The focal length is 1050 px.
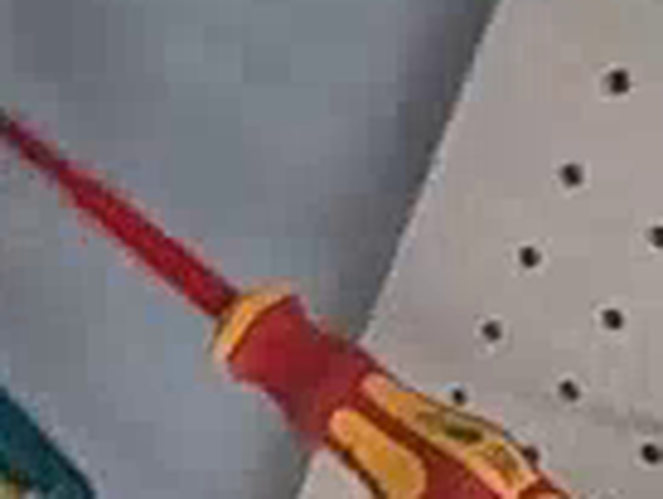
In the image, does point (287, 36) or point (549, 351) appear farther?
point (287, 36)

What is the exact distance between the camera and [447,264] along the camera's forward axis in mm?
312

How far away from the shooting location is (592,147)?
0.879 ft

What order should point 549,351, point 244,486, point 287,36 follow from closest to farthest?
point 549,351 → point 287,36 → point 244,486

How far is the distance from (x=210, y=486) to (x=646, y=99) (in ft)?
1.012

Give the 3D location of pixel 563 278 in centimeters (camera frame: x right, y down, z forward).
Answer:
(6.5, 0.8, 28.7)

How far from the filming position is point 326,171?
372 millimetres

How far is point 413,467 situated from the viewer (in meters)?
0.212

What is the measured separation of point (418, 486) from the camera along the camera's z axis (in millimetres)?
210

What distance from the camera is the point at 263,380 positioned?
0.233 meters

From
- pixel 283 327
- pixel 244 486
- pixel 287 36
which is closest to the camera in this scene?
pixel 283 327

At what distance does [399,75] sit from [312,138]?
0.047 metres

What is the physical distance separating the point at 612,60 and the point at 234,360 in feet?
0.385

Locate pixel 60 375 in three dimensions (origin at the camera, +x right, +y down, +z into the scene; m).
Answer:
(-0.135, 0.064, 0.542)

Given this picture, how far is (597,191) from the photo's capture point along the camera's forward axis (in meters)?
0.271

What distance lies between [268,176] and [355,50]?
68 mm

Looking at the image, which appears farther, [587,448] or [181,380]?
[181,380]

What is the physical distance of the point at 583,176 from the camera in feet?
0.893

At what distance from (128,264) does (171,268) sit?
226 mm

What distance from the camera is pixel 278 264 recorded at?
0.405 meters

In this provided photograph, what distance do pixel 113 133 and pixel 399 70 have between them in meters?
0.155

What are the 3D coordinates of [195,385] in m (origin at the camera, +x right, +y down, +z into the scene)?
(-0.059, 0.060, 0.470)

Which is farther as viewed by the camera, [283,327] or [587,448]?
[587,448]
